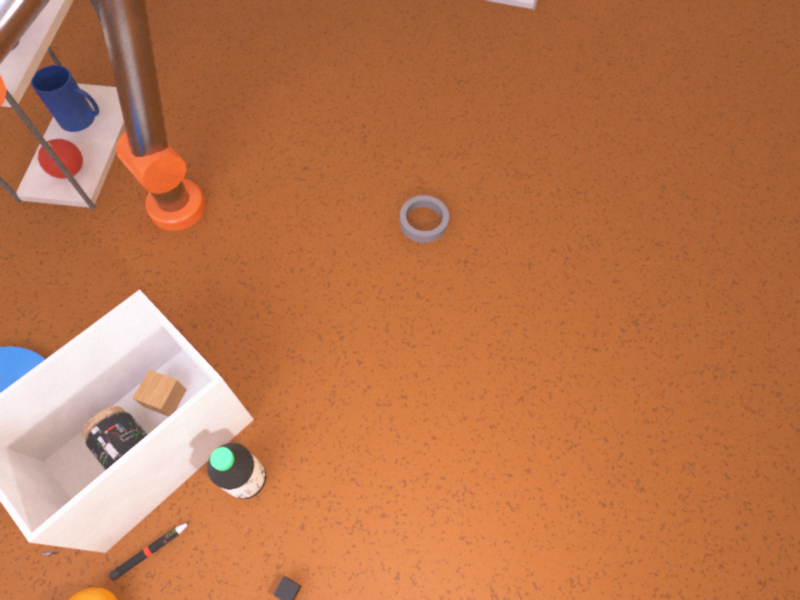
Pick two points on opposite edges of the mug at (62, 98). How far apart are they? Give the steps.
Real size ≈ 8.0 cm
Edge pixels: (49, 110), (77, 86)
Size in pixels = sqrt((77 - 49)^2 + (110 - 86)^2) = 37 px
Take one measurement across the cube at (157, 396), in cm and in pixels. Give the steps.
Real size ≈ 5.9 cm
Edge pixels: (150, 409), (168, 377)
Size in pixels = sqrt((168 - 150)^2 + (409 - 377)^2) = 37 px
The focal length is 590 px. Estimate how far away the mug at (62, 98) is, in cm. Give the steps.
Depth = focal length * real size / size in pixels = 590 * 8.0 / 37 = 127.6 cm
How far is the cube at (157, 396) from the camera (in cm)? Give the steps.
Depth = focal length * real size / size in pixels = 590 * 5.9 / 37 = 94.1 cm
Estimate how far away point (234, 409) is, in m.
0.94
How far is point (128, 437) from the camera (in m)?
0.93
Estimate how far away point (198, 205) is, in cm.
118.6
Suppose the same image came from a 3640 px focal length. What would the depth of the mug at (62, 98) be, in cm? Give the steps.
Depth = focal length * real size / size in pixels = 3640 * 8.0 / 37 = 787.0 cm
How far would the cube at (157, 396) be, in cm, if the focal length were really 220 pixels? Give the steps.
Depth = focal length * real size / size in pixels = 220 * 5.9 / 37 = 35.1 cm
